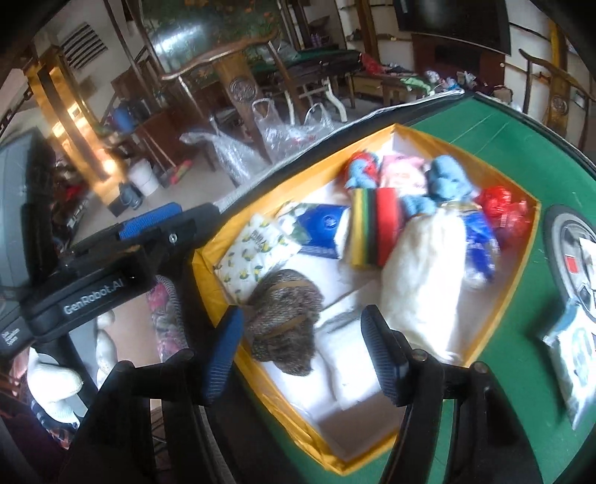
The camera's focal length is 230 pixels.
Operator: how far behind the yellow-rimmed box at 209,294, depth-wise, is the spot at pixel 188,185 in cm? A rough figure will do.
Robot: 177
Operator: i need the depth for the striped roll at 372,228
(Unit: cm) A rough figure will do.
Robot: 19
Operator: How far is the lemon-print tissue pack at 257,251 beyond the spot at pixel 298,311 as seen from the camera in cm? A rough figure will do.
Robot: 4
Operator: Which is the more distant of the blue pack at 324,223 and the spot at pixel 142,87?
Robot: spot at pixel 142,87
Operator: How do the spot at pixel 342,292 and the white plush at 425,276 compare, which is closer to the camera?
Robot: white plush at 425,276
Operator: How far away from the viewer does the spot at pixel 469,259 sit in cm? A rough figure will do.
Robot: 15
